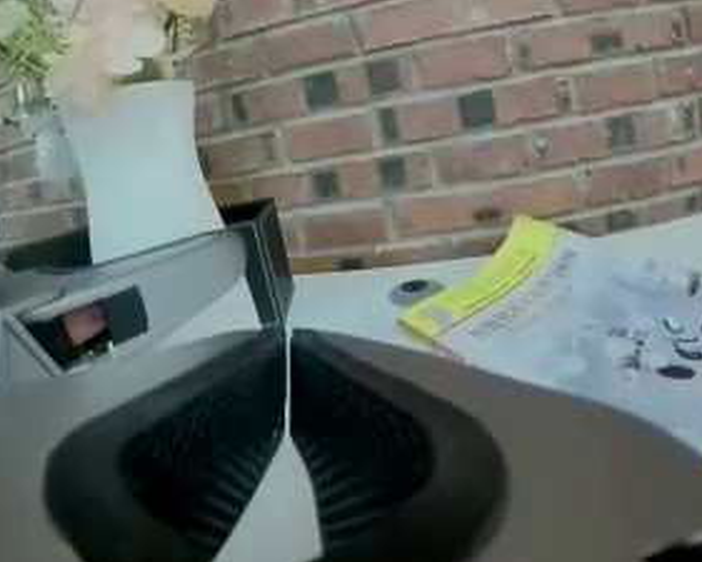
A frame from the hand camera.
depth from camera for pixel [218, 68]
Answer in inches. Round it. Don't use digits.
sixteen inches
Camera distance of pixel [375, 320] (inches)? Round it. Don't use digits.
fifteen inches
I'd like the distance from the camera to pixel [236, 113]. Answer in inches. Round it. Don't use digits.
seventeen inches
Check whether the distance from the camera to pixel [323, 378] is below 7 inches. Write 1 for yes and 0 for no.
1
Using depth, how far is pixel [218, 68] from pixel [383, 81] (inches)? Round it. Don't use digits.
eight inches
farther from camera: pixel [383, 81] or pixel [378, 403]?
pixel [383, 81]
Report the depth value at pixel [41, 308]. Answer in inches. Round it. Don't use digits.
four inches
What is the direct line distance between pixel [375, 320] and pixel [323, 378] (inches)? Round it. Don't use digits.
eleven inches
